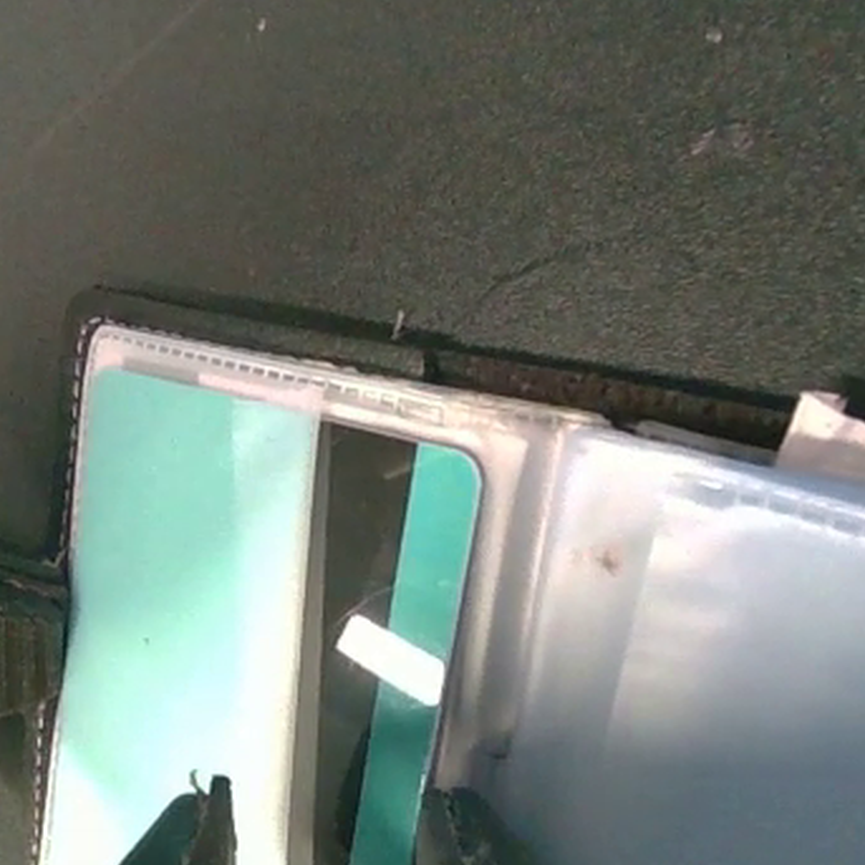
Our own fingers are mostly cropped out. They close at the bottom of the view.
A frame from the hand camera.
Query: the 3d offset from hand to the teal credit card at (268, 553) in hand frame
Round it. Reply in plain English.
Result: 1 centimetre left, 2 centimetres up and 2 centimetres forward, gripper frame.
